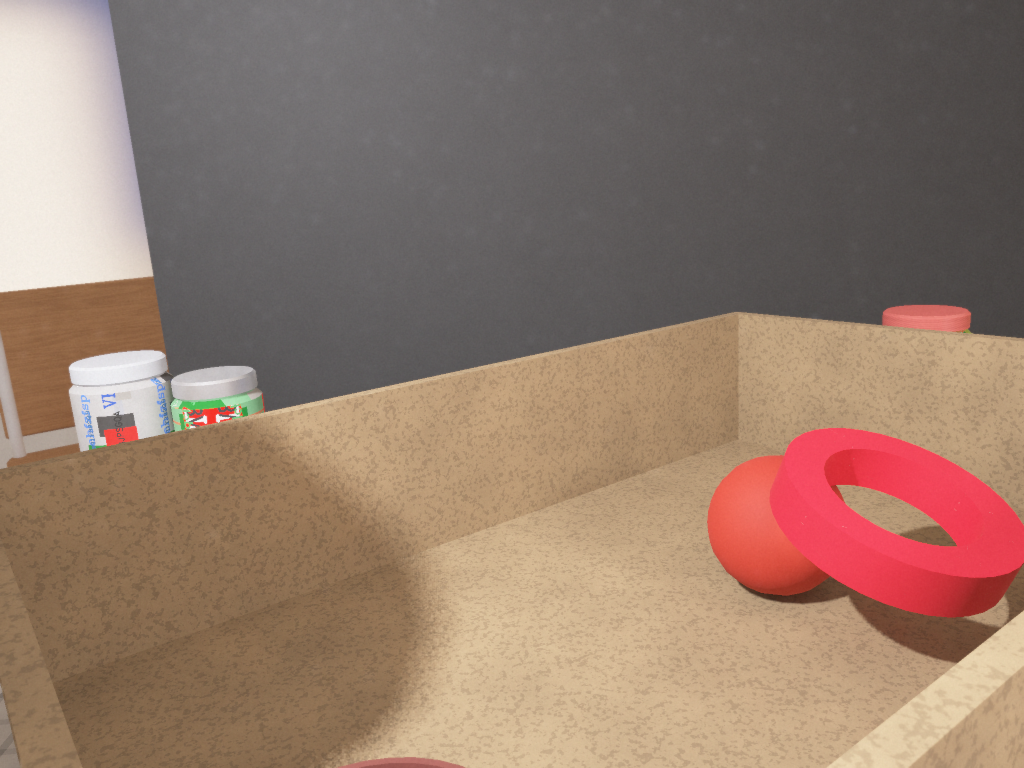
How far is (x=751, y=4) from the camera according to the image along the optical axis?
86.9cm

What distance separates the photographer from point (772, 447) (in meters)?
0.725

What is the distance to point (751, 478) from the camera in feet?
1.479

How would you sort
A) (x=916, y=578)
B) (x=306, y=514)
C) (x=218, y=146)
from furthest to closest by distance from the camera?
(x=218, y=146) → (x=306, y=514) → (x=916, y=578)

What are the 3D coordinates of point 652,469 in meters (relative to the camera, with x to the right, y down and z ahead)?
(0.119, 0.072, 0.688)

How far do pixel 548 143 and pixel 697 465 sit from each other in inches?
15.90

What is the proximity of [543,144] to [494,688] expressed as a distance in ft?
2.103

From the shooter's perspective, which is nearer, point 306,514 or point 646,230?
point 306,514

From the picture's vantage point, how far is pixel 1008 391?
55.7cm

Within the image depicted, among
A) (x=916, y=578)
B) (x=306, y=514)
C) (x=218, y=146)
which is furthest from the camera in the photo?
(x=218, y=146)

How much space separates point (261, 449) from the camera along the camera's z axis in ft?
1.571

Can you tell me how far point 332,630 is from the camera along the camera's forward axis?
463 mm

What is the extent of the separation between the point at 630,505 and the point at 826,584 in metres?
0.169

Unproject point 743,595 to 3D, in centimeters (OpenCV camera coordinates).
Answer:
(13.4, 12.3, 47.1)

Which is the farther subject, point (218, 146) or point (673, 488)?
point (218, 146)

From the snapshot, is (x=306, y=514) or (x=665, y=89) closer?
(x=306, y=514)

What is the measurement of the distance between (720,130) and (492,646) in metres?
0.669

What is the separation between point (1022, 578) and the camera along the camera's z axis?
470mm

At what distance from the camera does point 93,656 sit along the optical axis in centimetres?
43.9

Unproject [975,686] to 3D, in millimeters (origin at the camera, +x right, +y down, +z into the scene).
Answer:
(108, 70, 189)

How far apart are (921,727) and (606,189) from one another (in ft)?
2.569

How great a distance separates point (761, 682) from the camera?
0.389 meters

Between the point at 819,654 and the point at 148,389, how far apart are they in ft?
1.667
